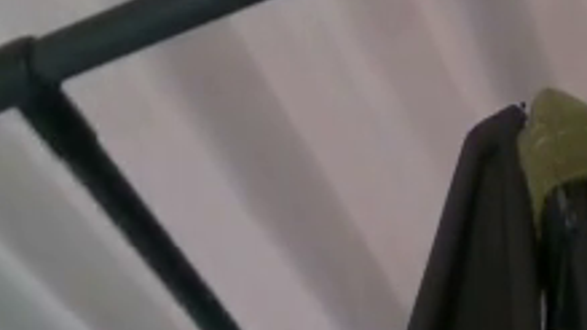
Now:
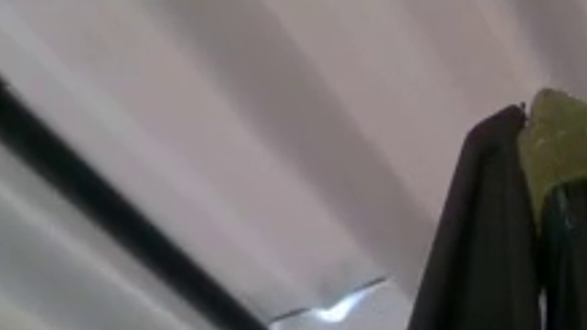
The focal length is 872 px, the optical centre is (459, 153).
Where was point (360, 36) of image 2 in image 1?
[361, 131]
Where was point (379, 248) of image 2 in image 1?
out of view
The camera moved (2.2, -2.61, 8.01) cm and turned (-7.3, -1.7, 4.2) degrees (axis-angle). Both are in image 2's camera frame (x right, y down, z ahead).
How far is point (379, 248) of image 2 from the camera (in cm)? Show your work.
In image 1: out of view, so can't triangulate
Estimated depth: about 148.6 cm
